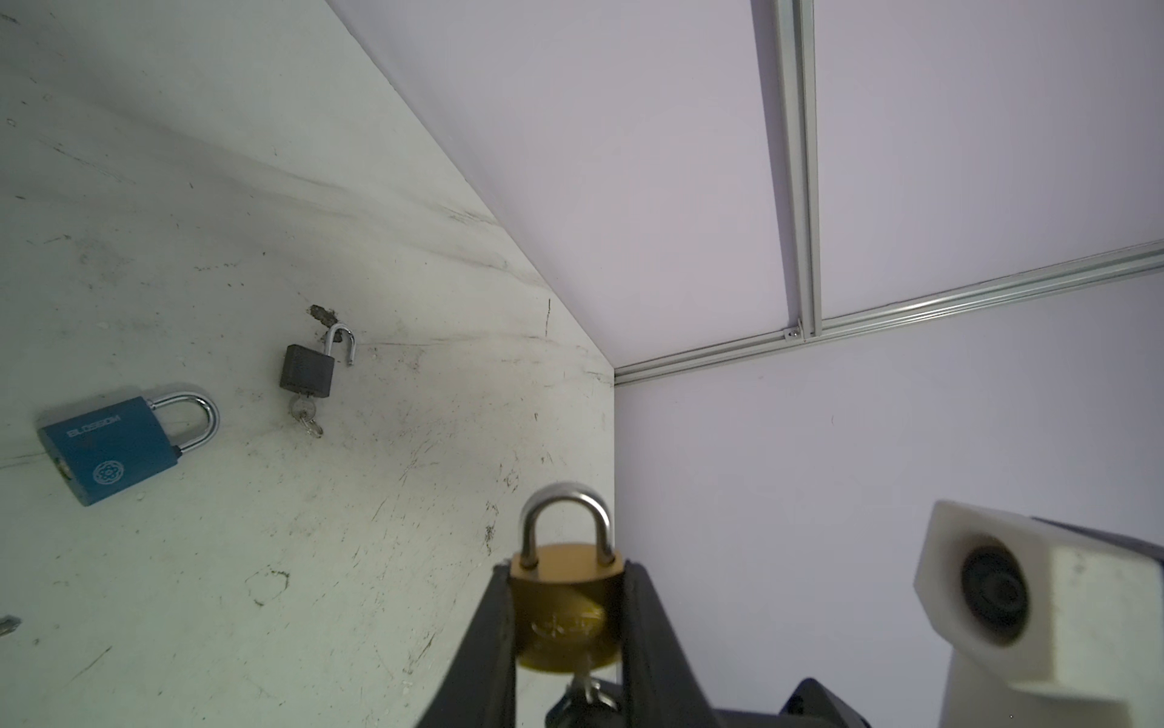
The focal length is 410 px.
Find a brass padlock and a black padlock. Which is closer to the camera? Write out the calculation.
Brass padlock: pixel (564, 577), depth ≈ 8.6 cm
Black padlock: pixel (309, 367), depth ≈ 29.0 cm
Comparison: 8.6 < 29.0
Closer: brass padlock
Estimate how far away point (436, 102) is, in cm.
47.7
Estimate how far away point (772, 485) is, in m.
0.709
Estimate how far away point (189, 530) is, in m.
0.224
